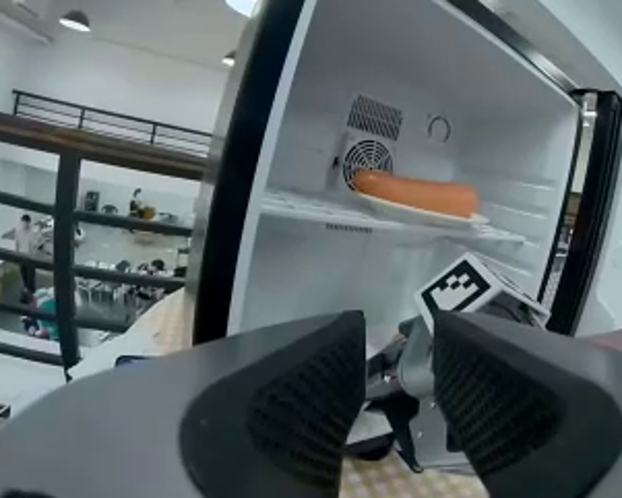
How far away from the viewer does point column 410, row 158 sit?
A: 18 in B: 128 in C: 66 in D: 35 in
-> A: 18 in
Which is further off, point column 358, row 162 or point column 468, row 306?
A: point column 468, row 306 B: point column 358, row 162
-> B: point column 358, row 162
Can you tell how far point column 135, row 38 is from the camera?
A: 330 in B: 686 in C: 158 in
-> C: 158 in
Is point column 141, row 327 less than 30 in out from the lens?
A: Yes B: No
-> A: Yes
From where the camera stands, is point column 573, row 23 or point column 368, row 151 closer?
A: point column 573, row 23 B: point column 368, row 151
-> B: point column 368, row 151
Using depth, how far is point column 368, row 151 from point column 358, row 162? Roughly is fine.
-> 1 in
